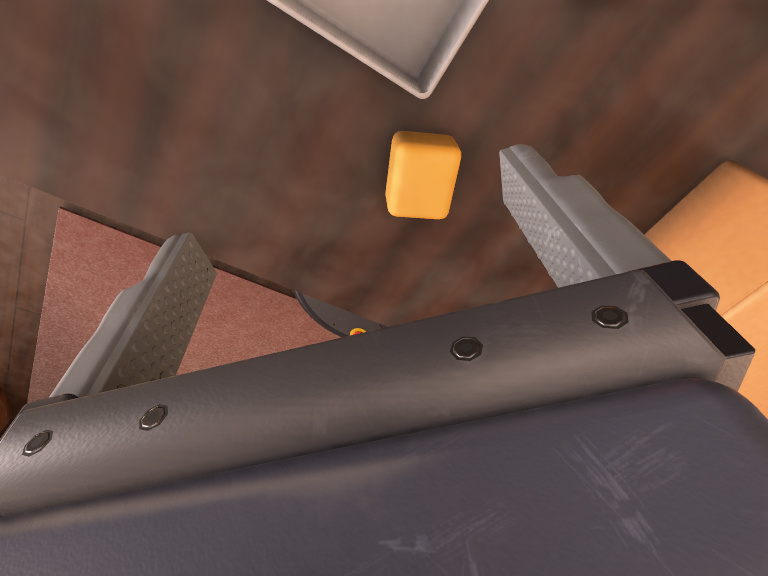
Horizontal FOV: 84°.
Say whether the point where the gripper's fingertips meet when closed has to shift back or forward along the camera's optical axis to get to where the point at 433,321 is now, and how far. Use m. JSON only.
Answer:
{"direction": "back", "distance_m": 0.085}

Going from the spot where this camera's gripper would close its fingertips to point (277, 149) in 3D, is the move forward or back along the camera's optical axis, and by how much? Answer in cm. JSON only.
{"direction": "forward", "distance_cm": 11.2}

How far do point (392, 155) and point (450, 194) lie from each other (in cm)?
4.3

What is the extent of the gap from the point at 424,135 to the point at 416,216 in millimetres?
49

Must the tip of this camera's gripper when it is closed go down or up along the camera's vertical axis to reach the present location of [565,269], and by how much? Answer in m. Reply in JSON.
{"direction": "down", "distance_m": 0.022}

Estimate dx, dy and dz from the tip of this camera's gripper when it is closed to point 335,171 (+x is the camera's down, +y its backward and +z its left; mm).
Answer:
(-50, -124, 19)

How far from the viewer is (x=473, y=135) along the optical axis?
26.9cm

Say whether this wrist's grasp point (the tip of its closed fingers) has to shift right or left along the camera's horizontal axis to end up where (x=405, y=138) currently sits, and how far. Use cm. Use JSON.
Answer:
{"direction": "right", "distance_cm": 2.6}

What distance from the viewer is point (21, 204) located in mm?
1188

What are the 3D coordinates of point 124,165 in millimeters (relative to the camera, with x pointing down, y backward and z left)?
(-77, -265, 162)

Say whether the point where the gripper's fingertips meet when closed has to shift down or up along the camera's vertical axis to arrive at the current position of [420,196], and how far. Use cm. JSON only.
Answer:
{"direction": "up", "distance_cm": 3.0}

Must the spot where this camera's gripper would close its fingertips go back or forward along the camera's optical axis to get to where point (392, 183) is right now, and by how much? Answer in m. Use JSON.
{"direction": "forward", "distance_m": 0.103}

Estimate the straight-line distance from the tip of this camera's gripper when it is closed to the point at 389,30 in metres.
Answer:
0.131

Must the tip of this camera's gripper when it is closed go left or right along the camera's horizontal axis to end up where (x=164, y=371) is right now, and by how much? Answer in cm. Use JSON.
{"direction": "left", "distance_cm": 4.9}

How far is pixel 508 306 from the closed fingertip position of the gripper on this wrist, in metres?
0.097

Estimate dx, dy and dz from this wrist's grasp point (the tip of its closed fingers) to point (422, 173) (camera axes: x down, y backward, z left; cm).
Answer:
(-4.2, -9.7, -3.6)

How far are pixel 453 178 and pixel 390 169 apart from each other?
3.9 cm

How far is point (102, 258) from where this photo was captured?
4.252ft

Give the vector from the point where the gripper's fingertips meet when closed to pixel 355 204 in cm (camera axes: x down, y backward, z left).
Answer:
(-3.2, -13.9, 0.7)

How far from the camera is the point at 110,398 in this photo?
7.3cm
